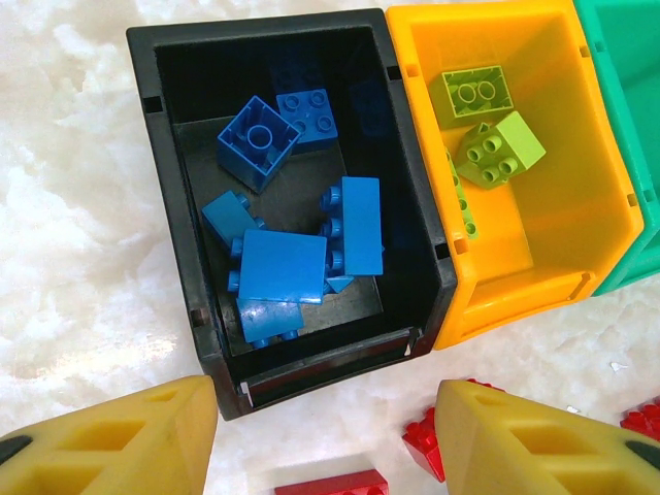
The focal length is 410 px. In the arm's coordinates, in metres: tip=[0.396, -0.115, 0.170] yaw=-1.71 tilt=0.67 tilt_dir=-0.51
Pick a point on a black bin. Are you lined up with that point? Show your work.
Black bin: at (163, 155)
Going straight down, the gripper lands at: (259, 352)
Gap right in the picture ≈ -0.048 m
Gap up in the picture ≈ 0.084 m
Picture right, in the arm's axes = (cos(yaw), sin(yaw)) = (cos(-1.71), sin(-1.71)) = (-0.139, -0.990)
Picture up, in the arm's axes = (-sin(yaw), cos(yaw)) = (0.990, -0.139)
Move = gap right × picture right + gap up × picture up = -0.048 × (-0.139, -0.990) + 0.084 × (0.990, -0.139) = (0.090, 0.036) m
Goal = tip + move = (0.396, -0.115) + (0.090, 0.036) = (0.486, -0.079) m
Length of the move = √(0.090² + 0.036²) = 0.097 m
Lined up (within 0.02 m)? 0.097 ≥ 0.02, so no
